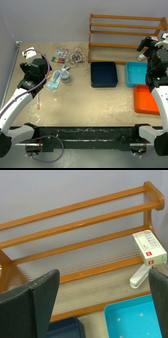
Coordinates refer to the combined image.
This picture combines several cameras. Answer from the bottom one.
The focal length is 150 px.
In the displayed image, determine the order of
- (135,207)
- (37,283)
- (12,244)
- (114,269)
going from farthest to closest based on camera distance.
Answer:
(114,269) → (12,244) → (135,207) → (37,283)

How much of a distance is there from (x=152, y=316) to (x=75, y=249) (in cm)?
32.9

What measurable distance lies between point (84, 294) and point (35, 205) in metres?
0.34

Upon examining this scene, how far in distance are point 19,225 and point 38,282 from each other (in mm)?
369

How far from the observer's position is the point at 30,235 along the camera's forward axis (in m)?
0.38

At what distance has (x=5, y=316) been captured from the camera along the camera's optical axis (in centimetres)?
7.3

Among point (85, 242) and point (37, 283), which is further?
point (85, 242)

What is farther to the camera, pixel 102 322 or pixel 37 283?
pixel 102 322

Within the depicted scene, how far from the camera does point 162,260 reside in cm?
35.5

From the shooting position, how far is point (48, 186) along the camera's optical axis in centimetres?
43.6

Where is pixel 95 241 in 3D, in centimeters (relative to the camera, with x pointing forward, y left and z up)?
(49.9, -3.9, 4.1)

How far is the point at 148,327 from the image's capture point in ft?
1.37

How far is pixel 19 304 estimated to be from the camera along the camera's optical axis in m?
0.09

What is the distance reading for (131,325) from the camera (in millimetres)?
438

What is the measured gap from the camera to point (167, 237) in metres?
0.53

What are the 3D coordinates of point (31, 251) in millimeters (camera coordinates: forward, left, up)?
(547, 176, 10)

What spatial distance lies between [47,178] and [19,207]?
0.12 m
